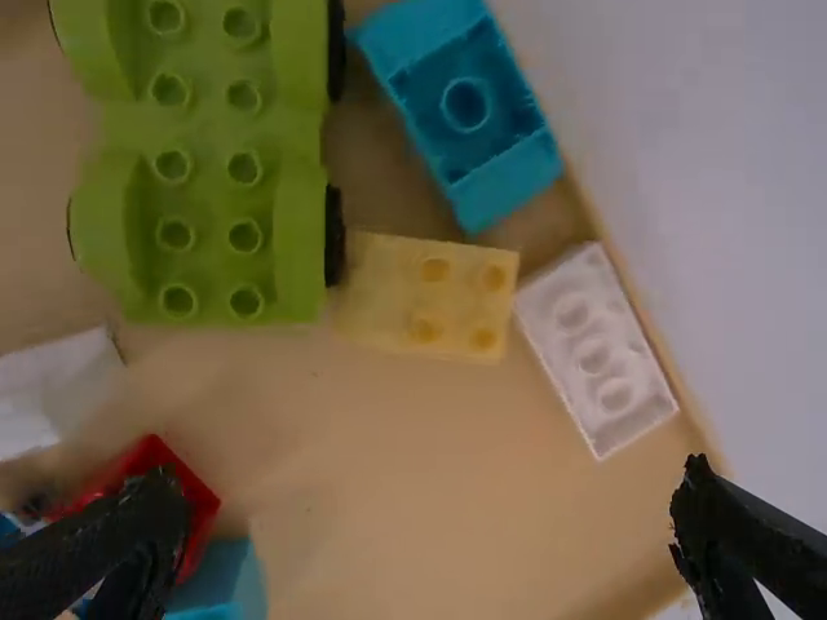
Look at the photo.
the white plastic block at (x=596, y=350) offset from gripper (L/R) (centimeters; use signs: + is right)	5
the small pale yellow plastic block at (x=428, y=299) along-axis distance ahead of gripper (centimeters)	5
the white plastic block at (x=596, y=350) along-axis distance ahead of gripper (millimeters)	65
